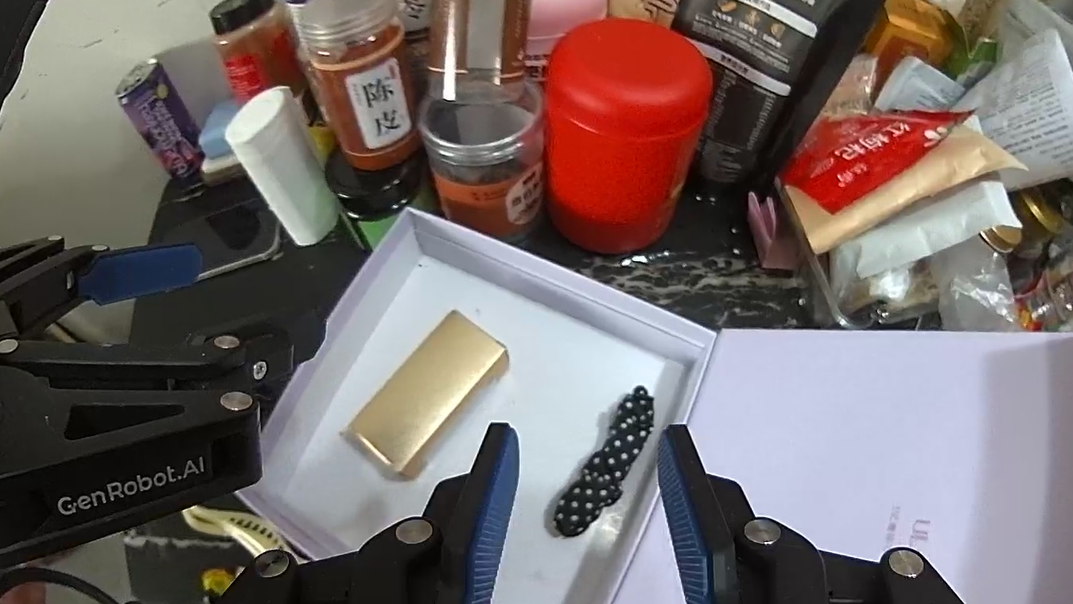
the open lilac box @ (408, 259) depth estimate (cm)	34.0
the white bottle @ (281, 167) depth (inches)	11.2
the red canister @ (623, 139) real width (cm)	9.5
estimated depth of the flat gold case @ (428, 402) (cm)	27.2
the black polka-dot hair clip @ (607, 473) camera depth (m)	0.276
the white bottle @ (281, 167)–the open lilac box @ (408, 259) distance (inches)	4.7
